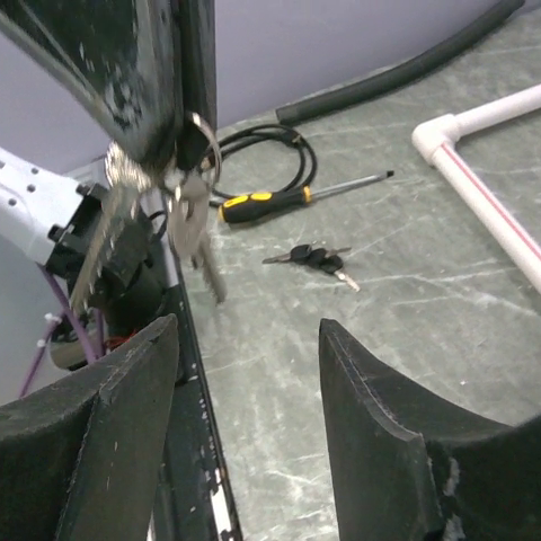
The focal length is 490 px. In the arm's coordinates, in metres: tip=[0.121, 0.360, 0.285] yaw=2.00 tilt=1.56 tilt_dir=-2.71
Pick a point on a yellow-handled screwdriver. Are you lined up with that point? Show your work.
Yellow-handled screwdriver: pixel (275, 203)
Going straight down, the gripper lands at: (245, 329)
Error right in the image ≈ -0.045 m (as if seen from straight overhead; perspective puts the point's pixel right of the landing spot)
Error up in the image ≈ 0.322 m
Image right, in the arm's axes = (cos(yaw), sin(yaw)) = (cos(2.00), sin(2.00)) = (-0.416, 0.909)
Image up, in the arm's axes = (-sin(yaw), cos(yaw)) = (-0.909, -0.416)
Move = error right × image right + error up × image up = -0.045 × (-0.416, 0.909) + 0.322 × (-0.909, -0.416) = (-0.274, -0.175) m
Goal = tip + move = (0.121, 0.360) + (-0.274, -0.175) = (-0.153, 0.185) m
Length of the move = √((-0.274)² + (-0.175)²) = 0.325 m
Lined up (within 0.02 m)? 0.325 ≥ 0.02, so no
